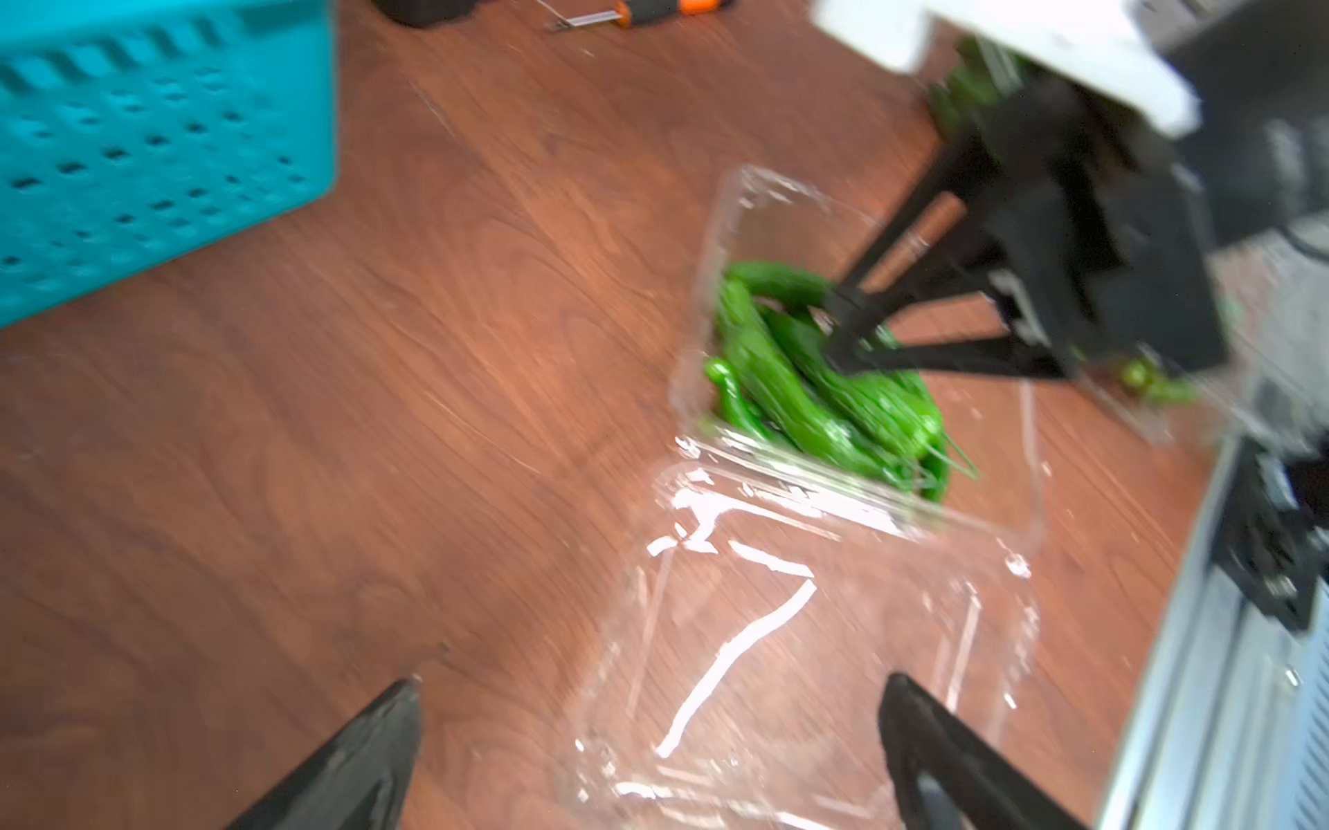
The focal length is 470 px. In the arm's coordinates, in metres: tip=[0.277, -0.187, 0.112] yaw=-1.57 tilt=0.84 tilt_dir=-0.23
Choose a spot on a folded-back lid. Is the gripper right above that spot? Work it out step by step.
Folded-back lid: pixel (790, 632)
Where the gripper would land: (595, 643)
Offset right in the picture ~ 0.088 m
Offset up in the picture ~ 0.003 m
Picture right, in the arm's axes = (cos(yaw), sin(yaw)) = (cos(-1.57), sin(-1.57)) = (0.001, -1.000)
Picture up, in the arm's axes = (-sin(yaw), cos(yaw)) = (1.000, 0.001)
Move = offset right * picture right + offset up * picture up = 0.088 * (0.001, -1.000) + 0.003 * (1.000, 0.001) = (0.003, -0.088) m
Target = tip + move = (0.277, -0.187) + (0.003, -0.088) = (0.280, -0.275) m
Distance to move = sqrt(0.003**2 + (-0.088)**2) = 0.088 m
Lined up (within 0.02 m)? 0.088 >= 0.02, so no
